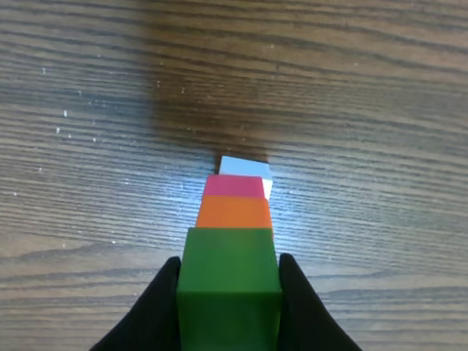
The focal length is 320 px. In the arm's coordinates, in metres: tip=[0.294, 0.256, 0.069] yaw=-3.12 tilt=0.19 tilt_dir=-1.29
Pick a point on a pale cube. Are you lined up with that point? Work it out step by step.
Pale cube: at (244, 167)
Going straight down, the gripper lands at: (222, 277)
Error right in the image: about 0.006 m
Error up in the image: about 0.013 m
Image right, in the arm's axes = (cos(yaw), sin(yaw)) = (cos(-3.12), sin(-3.12)) = (-1.000, -0.022)
Image up, in the arm's axes = (-sin(yaw), cos(yaw)) = (0.022, -1.000)
Move = error right * image right + error up * image up = 0.006 * (-1.000, -0.022) + 0.013 * (0.022, -1.000) = (-0.006, -0.013) m
Goal = tip + move = (0.294, 0.256) + (-0.006, -0.013) = (0.288, 0.243) m
Distance to move = sqrt((-0.006)^2 + (-0.013)^2) = 0.014 m
Lined up (within 0.02 m)? 0.014 < 0.02, so yes
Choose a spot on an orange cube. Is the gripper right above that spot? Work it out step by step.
Orange cube: at (235, 212)
Going straight down, the gripper lands at: (222, 277)
Error right in the image: about 0.002 m
Error up in the image: about 0.014 m
Image right, in the arm's axes = (cos(yaw), sin(yaw)) = (cos(-3.12), sin(-3.12)) = (-1.000, -0.022)
Image up, in the arm's axes = (-sin(yaw), cos(yaw)) = (0.022, -1.000)
Move = error right * image right + error up * image up = 0.002 * (-1.000, -0.022) + 0.014 * (0.022, -1.000) = (-0.002, -0.014) m
Goal = tip + move = (0.294, 0.256) + (-0.002, -0.014) = (0.292, 0.242) m
Distance to move = sqrt((-0.002)^2 + (-0.014)^2) = 0.014 m
Lined up (within 0.02 m)? 0.014 < 0.02, so yes
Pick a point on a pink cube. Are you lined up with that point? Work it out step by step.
Pink cube: at (238, 185)
Going straight down, the gripper lands at: (222, 277)
Error right in the image: about 0.003 m
Error up in the image: about 0.015 m
Image right, in the arm's axes = (cos(yaw), sin(yaw)) = (cos(-3.12), sin(-3.12)) = (-1.000, -0.022)
Image up, in the arm's axes = (-sin(yaw), cos(yaw)) = (0.022, -1.000)
Move = error right * image right + error up * image up = 0.003 * (-1.000, -0.022) + 0.015 * (0.022, -1.000) = (-0.003, -0.015) m
Goal = tip + move = (0.294, 0.256) + (-0.003, -0.015) = (0.291, 0.241) m
Distance to move = sqrt((-0.003)^2 + (-0.015)^2) = 0.015 m
Lined up (within 0.02 m)? 0.015 < 0.02, so yes
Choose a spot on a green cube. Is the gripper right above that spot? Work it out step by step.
Green cube: at (230, 298)
Going straight down, the gripper lands at: (222, 277)
Error right in the image: about 0.002 m
Error up in the image: about 0.007 m, after correcting for the viewing angle (in raw pixels, the point is below the landing spot)
Image right, in the arm's axes = (cos(yaw), sin(yaw)) = (cos(-3.12), sin(-3.12)) = (-1.000, -0.022)
Image up, in the arm's axes = (-sin(yaw), cos(yaw)) = (0.022, -1.000)
Move = error right * image right + error up * image up = 0.002 * (-1.000, -0.022) + 0.007 * (0.022, -1.000) = (-0.002, -0.007) m
Goal = tip + move = (0.294, 0.256) + (-0.002, -0.007) = (0.292, 0.249) m
Distance to move = sqrt((-0.002)^2 + (-0.007)^2) = 0.007 m
Lined up (within 0.02 m)? 0.007 < 0.02, so yes
